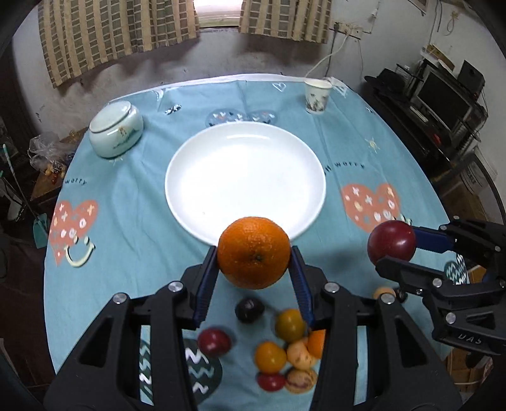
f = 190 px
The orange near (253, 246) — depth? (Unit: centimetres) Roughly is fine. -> 10 cm
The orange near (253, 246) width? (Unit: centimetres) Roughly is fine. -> 4 cm
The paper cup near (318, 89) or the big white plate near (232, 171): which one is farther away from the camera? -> The paper cup
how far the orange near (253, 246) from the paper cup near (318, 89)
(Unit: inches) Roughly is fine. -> 18 in
